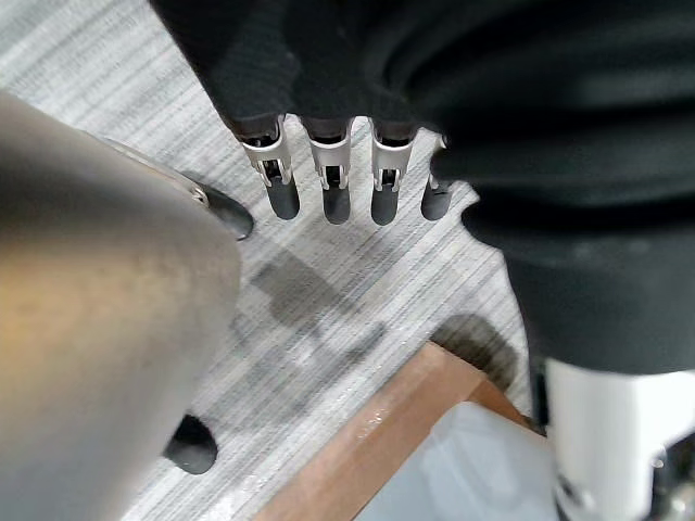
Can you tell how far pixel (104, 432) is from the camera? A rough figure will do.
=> 13 centimetres
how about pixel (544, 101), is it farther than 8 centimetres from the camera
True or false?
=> false
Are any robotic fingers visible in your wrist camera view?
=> Yes, several robotic fingers are visible.
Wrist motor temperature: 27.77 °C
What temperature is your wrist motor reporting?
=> 27.77 °C
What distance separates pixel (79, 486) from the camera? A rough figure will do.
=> 12 centimetres
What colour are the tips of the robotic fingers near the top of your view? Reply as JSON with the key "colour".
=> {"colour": "black"}
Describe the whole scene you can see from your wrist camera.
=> A robotic hand with dark fingertips and silvery joints reaches in from the top, above a grey, streaky surface. A large, blurry metallic-looking part fills the left side, and a black ribbed sleeve with a white section below it is on the right. At the bottom there is a brown, cardboard-like edge with something pale and smooth beside it.
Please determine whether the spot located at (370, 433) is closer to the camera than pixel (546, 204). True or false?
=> false
